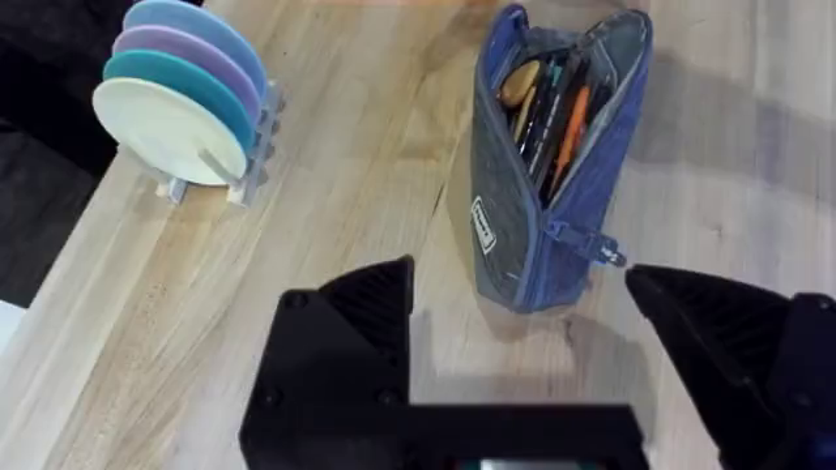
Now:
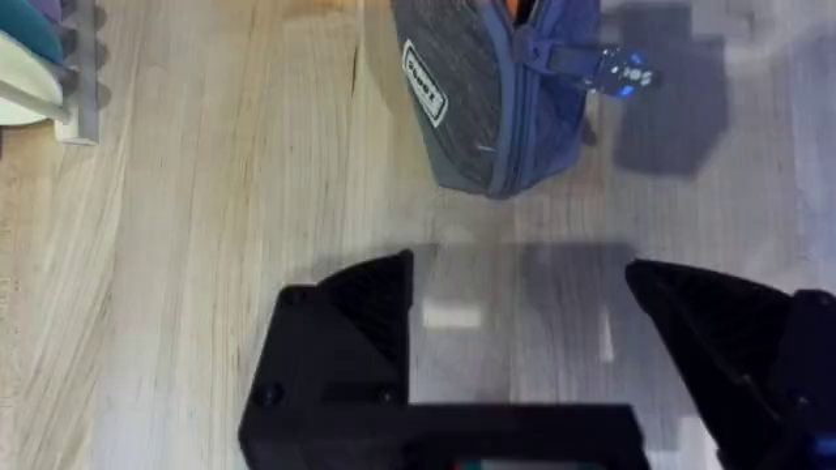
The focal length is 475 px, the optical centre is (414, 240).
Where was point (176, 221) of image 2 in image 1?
[288, 273]
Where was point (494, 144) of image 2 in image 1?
[519, 274]
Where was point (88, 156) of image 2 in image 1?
[240, 214]
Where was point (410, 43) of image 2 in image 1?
[480, 198]
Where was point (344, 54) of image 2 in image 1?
[432, 189]
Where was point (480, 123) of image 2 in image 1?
[514, 259]
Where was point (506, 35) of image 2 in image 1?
[536, 214]
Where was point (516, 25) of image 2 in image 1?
[542, 209]
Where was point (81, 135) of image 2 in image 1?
[243, 200]
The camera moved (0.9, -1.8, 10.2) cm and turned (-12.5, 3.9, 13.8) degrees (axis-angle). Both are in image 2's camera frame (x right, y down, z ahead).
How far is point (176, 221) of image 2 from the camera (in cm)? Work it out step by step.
Match in image 1: (288, 273)
Lens distortion: small
Without the rotation = (288, 273) rotated by (12.5, -3.9, -13.8) degrees = (252, 203)
Shift in x = 252 - 176 = 76 px
Pixels from centre = 252 - 414 = -162 px
Depth = (focal length * move right - pixels from centre * move ahead) / shift = (475 * 0.9 - (-162) * 10.2) / 76 = (427.5 - (-1652.4)) / 76 = 2079.9 / 76 = 27.4 cm
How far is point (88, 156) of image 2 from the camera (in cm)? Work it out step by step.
Match in image 1: (240, 214)
Lens distortion: small
Without the rotation = (240, 214) rotated by (12.5, -3.9, -13.8) degrees = (183, 155)
Shift in x = 183 - 88 = 95 px
Pixels from centre = 183 - 414 = -231 px
Depth = (focal length * move right - pixels from centre * move ahead) / shift = (475 * 0.9 - (-231) * 10.2) / 95 = (427.5 - (-2356.2)) / 95 = 2783.7 / 95 = 29.3 cm
